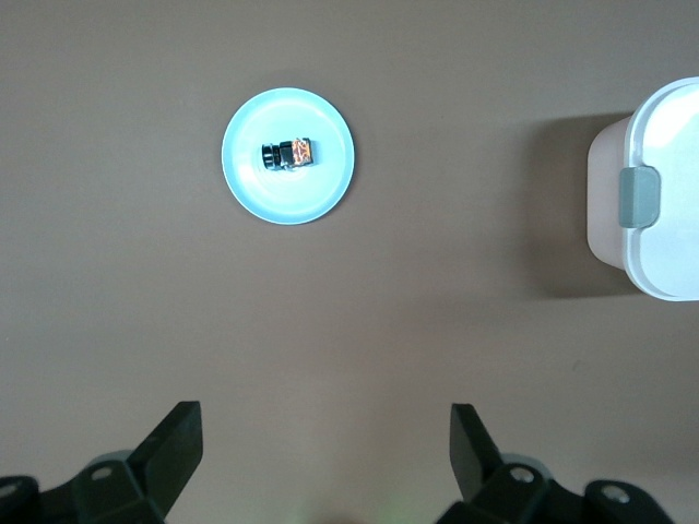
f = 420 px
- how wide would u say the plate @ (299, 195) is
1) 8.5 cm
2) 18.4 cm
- 2)
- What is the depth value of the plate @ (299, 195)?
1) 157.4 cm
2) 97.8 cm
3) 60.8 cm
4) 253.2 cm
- 3)
